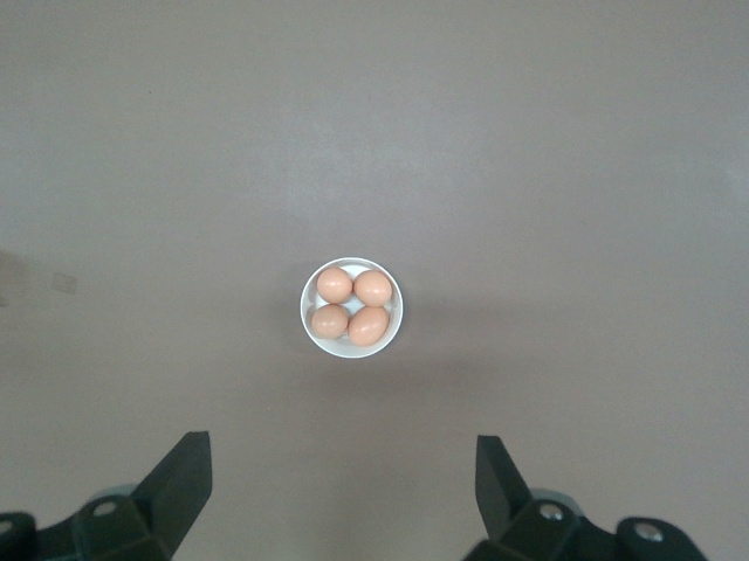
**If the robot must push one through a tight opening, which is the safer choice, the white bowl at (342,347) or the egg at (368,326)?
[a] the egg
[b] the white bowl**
[a]

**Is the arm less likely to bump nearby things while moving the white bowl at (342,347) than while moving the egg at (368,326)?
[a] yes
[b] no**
[b]

